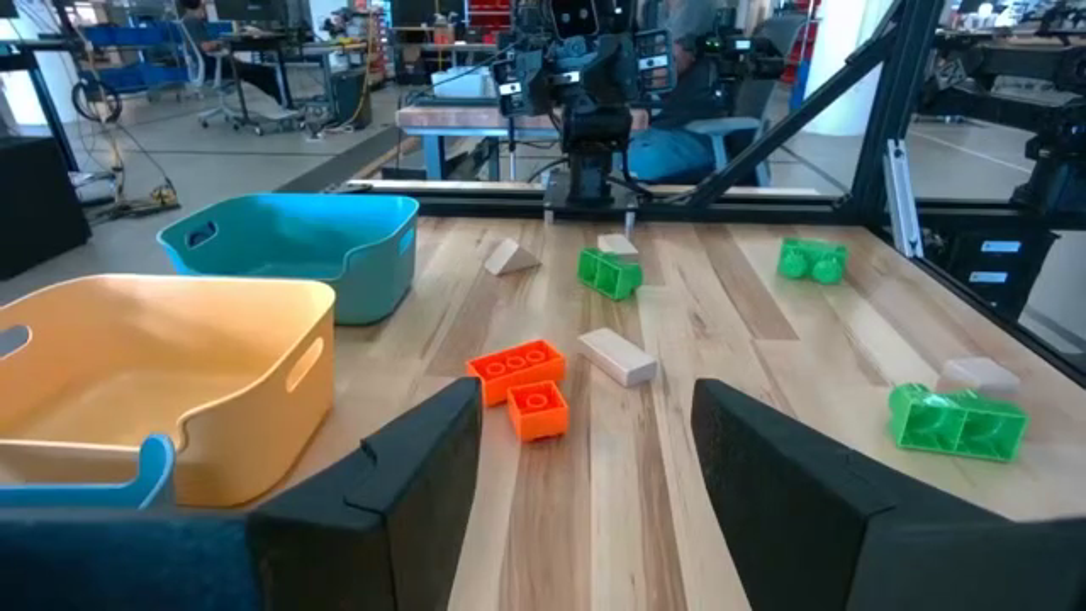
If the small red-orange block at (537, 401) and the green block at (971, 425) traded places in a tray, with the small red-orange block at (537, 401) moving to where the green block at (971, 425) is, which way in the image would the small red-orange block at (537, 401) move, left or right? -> Right
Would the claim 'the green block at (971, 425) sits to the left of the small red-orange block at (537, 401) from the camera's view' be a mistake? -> Yes
